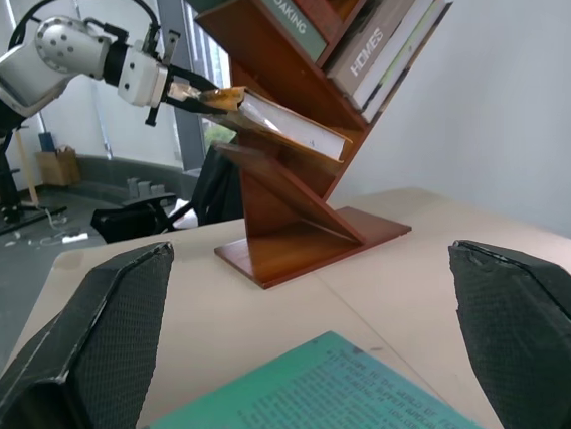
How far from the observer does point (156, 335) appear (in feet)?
0.290

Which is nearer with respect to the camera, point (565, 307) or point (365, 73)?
point (565, 307)

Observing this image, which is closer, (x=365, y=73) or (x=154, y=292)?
(x=154, y=292)

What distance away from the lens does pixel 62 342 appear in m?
0.059

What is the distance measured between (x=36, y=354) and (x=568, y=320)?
0.083 meters

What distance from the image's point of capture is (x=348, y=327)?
0.417m

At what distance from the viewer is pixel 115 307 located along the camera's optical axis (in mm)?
68

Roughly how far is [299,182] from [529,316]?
0.461 m

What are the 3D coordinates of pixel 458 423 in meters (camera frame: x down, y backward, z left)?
(0.136, -0.259, -0.113)

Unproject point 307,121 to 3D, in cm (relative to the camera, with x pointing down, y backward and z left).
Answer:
(-10.8, -46.1, -2.5)

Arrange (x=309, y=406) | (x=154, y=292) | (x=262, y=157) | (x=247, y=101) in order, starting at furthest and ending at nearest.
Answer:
1. (x=262, y=157)
2. (x=247, y=101)
3. (x=309, y=406)
4. (x=154, y=292)

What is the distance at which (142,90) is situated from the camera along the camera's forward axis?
0.387 metres

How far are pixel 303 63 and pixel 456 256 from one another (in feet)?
1.454

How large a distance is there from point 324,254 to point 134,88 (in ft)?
1.097

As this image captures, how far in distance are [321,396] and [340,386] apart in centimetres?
1.8

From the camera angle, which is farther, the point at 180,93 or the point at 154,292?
the point at 180,93

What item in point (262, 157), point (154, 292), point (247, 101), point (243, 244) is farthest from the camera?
point (243, 244)

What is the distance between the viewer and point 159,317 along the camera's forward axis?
9.0 centimetres

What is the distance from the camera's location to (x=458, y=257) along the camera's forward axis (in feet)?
0.317

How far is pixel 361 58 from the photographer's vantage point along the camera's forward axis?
20.63 inches

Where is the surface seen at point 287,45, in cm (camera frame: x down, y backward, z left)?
(-20.2, -47.4, -0.2)

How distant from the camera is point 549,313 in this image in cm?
6.6

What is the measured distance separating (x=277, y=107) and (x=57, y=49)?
9.29 inches
